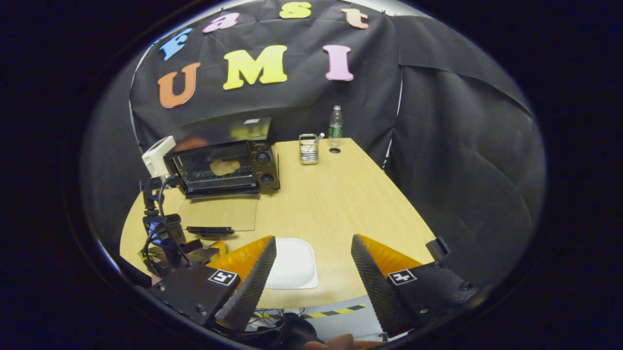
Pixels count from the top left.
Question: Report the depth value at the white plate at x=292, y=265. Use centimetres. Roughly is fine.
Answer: 27

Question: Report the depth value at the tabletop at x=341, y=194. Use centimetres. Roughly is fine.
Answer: 45

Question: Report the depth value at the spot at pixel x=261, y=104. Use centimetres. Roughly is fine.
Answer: 73

